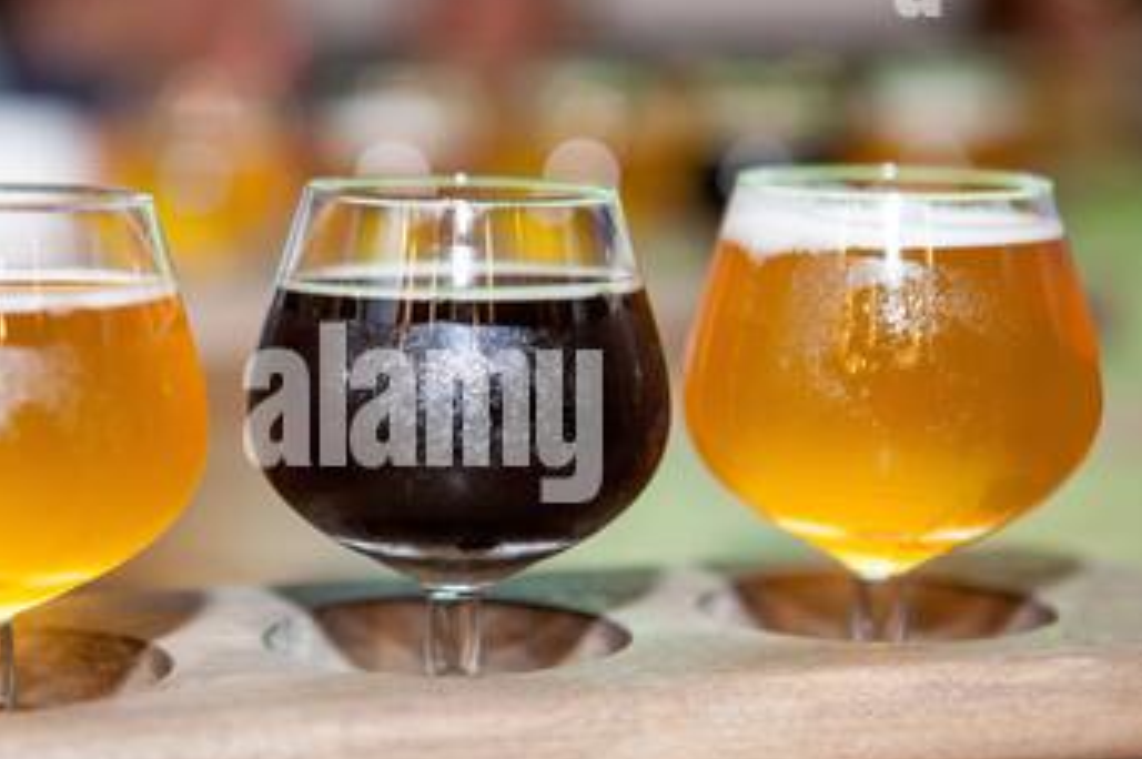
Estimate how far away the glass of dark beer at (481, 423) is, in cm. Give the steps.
Endpoints: (456, 175), (456, 675)
True size ≈ 7.8 cm
Size in the image = 675 - 175 = 500 px
Focal length ≈ 2300 px
Depth = focal length * true size / size in the image = 2300 * 7.8 / 500 = 35.9 cm
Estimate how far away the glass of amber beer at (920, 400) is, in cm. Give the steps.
Endpoints: (890, 162), (890, 641)
True size ≈ 8.0 cm
Size in the image = 641 - 162 = 479 px
Depth = focal length * true size / size in the image = 2300 * 8.0 / 479 = 38.4 cm
